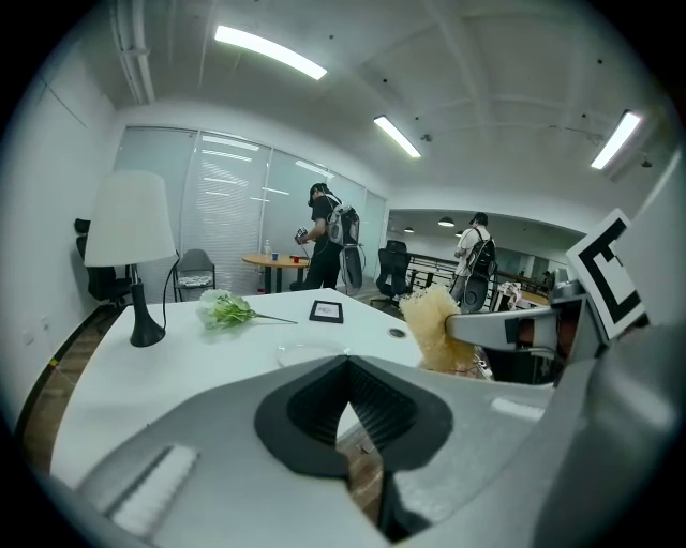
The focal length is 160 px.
Operator: depth from camera for the spot at pixel (293, 279)
Answer in feet. Format: JSON
Robot: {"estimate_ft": 8.3}
Operator: Find the sponge. Give the pixel, then the depth in feet. Format: JSON
Robot: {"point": [438, 326], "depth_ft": 0.5}
Operator: Is the spot at pixel (436, 169) or the spot at pixel (245, 199) the nearer one? Format: JSON
Robot: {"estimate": "spot at pixel (245, 199)"}
Operator: Find a plate and give the pixel. Format: JSON
Robot: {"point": [306, 352]}
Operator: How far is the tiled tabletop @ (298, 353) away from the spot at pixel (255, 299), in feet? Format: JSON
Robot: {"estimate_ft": null}
